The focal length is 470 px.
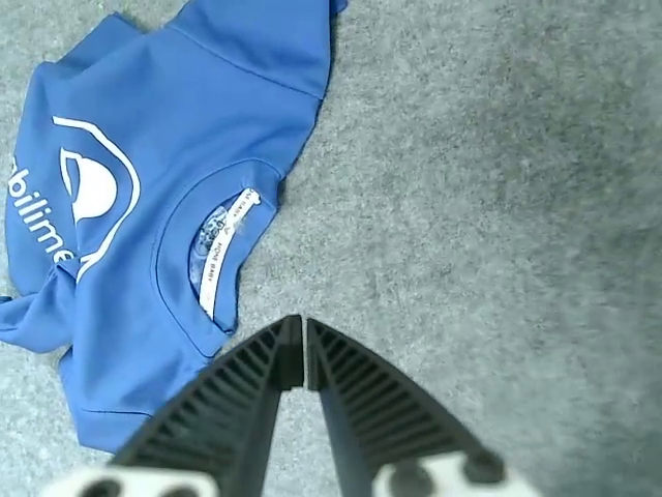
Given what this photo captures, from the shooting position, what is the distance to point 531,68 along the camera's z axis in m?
0.24

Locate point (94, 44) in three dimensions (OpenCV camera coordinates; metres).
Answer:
(-0.135, -0.119, 0.282)

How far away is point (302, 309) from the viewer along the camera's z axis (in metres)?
0.27

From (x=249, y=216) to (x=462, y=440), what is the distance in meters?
0.20

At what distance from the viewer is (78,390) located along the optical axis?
0.863ft

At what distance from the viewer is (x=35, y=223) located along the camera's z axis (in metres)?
0.28

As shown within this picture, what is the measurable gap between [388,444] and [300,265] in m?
0.19

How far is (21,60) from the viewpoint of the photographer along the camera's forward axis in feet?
0.98

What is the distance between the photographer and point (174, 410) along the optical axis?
0.306 feet

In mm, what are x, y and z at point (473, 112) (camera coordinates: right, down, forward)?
(80, -69, 249)

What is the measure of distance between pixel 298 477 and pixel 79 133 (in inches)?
9.20

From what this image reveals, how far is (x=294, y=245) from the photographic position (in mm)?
268

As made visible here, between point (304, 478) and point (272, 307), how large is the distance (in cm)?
10.2

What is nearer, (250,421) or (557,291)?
(250,421)

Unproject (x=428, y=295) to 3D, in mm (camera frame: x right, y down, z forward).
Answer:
(60, 29, 262)

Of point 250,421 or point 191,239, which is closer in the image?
point 250,421

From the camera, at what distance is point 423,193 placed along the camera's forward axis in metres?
0.26

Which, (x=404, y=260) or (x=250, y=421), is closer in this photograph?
(x=250, y=421)

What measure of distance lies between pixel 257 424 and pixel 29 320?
238 mm

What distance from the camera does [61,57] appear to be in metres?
0.29

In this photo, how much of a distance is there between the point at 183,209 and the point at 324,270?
0.286 feet
